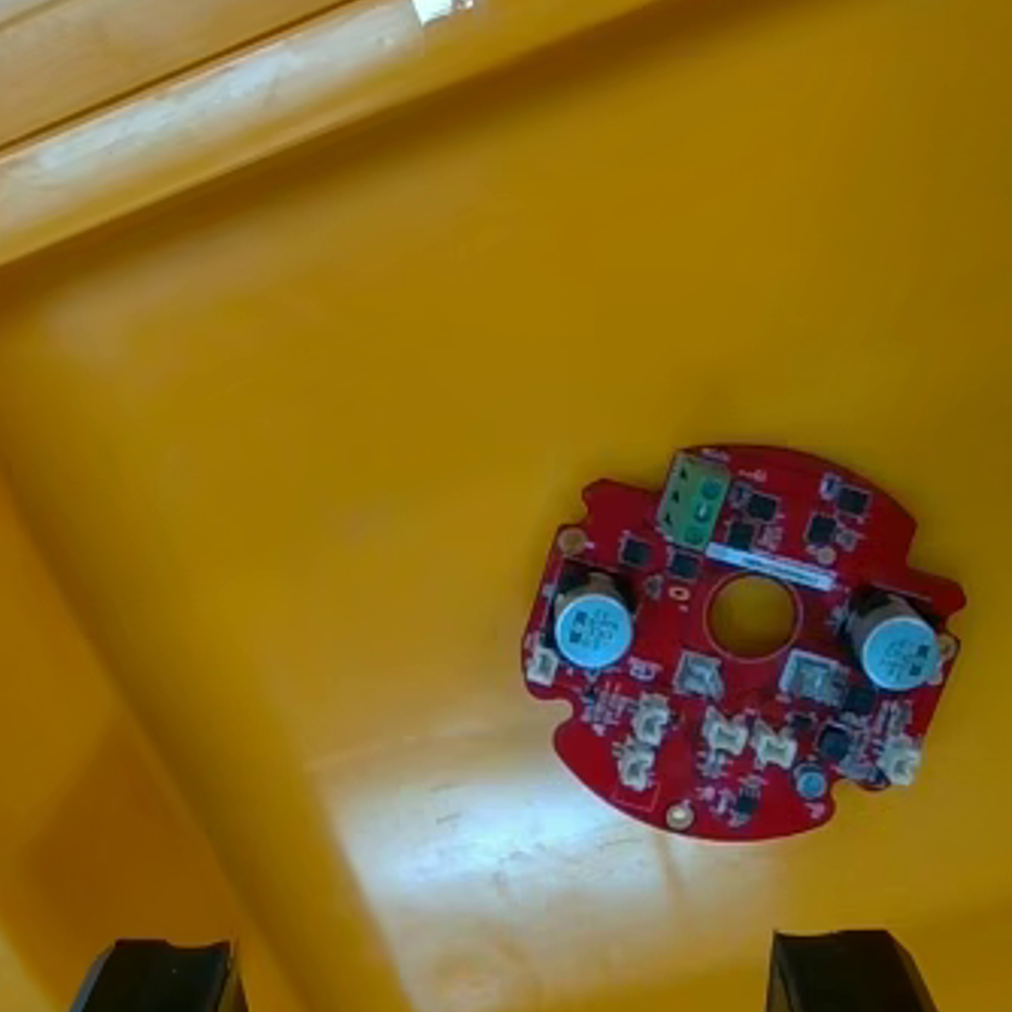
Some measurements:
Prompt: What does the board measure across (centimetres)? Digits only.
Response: 9.0

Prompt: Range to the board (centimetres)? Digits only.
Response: 26.0

